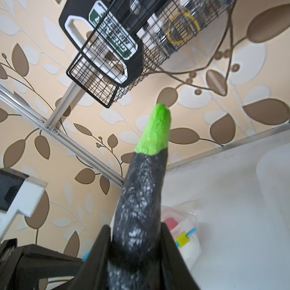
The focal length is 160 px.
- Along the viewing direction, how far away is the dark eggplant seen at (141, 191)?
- 7.1 centimeters
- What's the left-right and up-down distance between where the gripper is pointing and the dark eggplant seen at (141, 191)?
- right: 0.5 centimeters, up: 3.7 centimeters
